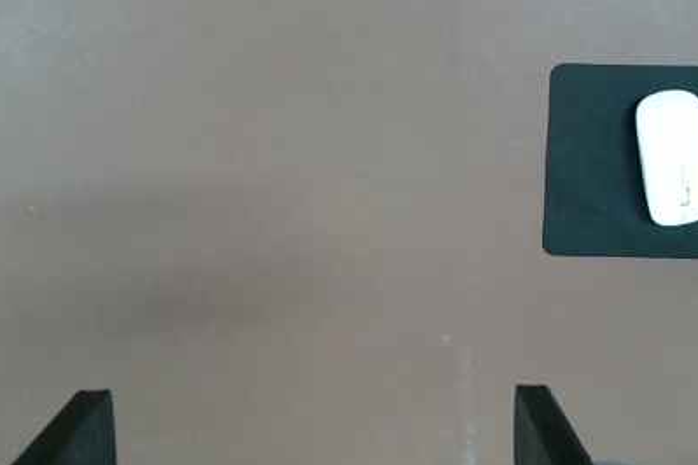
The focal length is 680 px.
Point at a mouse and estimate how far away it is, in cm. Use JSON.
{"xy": [672, 117], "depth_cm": 54.3}
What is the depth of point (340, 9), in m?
0.559
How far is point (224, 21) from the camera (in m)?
0.563
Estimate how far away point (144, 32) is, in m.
0.566
